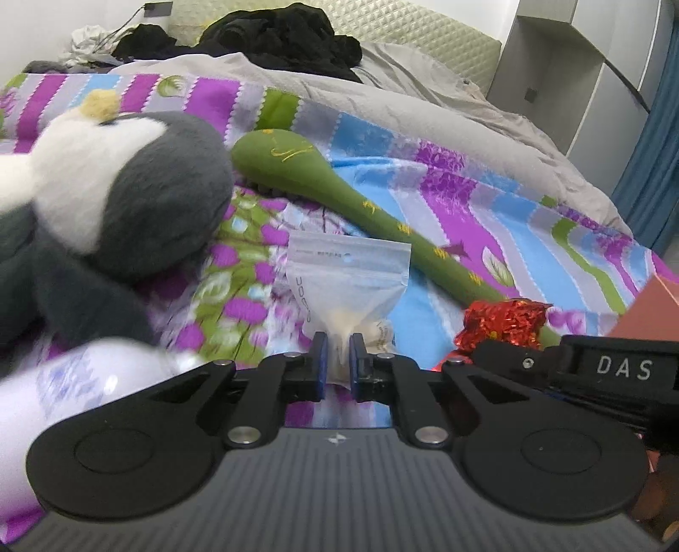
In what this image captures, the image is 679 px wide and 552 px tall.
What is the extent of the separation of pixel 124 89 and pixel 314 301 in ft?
1.35

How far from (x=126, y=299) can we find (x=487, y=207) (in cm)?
43.4

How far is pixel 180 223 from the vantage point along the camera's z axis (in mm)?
156

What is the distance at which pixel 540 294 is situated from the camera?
304mm

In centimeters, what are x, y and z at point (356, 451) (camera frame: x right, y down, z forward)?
(0.3, 3.6, 5.5)

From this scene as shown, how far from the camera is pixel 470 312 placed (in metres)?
0.18

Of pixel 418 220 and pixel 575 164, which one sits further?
pixel 575 164

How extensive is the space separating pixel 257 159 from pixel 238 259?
129mm

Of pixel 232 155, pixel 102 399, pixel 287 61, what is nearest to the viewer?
pixel 102 399

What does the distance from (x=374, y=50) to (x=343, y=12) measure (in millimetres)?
810

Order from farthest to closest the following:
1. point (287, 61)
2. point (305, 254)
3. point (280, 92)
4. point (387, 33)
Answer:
point (387, 33) → point (287, 61) → point (280, 92) → point (305, 254)

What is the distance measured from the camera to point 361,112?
1.313 feet

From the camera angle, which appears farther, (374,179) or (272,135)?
(374,179)

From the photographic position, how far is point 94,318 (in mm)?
123

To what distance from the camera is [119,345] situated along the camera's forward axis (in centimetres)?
11.4

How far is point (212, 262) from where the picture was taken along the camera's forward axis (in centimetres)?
20.9

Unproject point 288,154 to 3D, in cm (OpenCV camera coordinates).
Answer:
(-5.1, -11.2, 30.6)

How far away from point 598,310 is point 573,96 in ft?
6.01

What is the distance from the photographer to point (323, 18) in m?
0.69

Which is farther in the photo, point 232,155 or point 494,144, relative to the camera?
point 494,144

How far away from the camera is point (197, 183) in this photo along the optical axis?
16.0cm

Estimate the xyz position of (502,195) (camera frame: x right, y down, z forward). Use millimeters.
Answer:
(234, -100, 405)

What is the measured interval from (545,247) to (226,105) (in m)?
0.48
